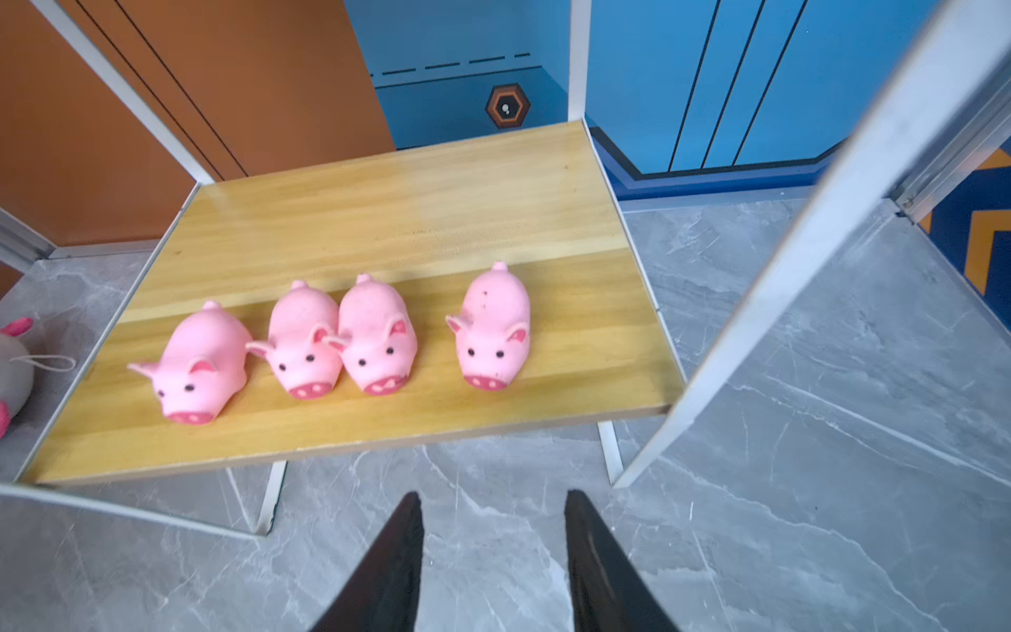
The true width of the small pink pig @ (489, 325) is 0.030 m.
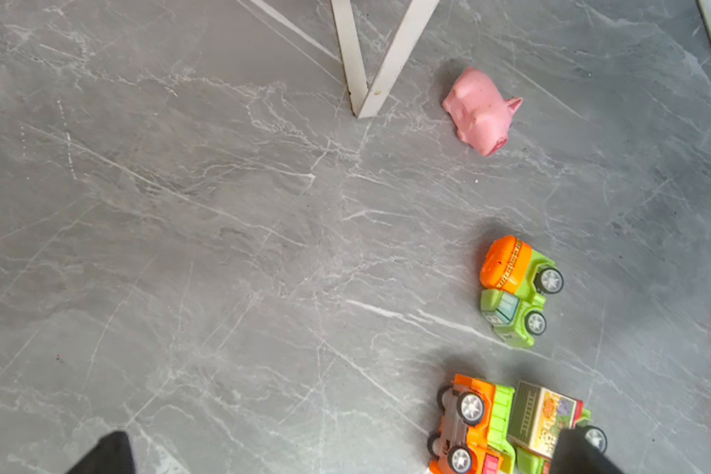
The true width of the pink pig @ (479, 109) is 0.038 m.
